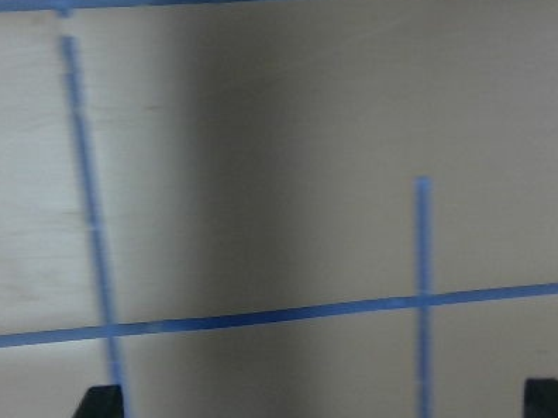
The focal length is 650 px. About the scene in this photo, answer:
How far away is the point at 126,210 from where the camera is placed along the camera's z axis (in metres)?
0.461

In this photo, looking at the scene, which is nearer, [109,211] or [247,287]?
[109,211]

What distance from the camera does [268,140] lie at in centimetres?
45.7

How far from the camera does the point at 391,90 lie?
0.457 meters

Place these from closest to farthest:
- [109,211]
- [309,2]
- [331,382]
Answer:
[309,2]
[109,211]
[331,382]

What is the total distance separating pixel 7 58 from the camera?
416mm

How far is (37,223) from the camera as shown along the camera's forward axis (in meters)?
0.455

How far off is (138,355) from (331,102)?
23.8 centimetres

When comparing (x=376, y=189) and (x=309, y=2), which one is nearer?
(x=309, y=2)

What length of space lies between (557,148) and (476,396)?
0.701 feet

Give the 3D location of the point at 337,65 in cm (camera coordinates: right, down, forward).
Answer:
(4.0, -9.9, 44.6)

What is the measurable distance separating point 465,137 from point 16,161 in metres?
0.317

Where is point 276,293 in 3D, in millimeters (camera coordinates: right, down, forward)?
(-2, 63, 498)

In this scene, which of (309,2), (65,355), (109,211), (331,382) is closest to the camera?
(309,2)

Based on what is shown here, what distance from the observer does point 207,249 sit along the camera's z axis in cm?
47.9

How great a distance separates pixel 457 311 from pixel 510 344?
2.26 inches

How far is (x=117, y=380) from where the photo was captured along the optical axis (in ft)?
1.656

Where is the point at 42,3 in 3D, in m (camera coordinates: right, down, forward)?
(-0.151, -0.131, 0.407)

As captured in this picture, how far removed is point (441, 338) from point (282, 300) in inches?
5.28

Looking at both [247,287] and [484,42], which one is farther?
[247,287]

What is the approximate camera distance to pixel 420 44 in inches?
17.67

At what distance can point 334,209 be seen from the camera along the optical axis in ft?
1.580

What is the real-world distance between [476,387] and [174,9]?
38.4 cm
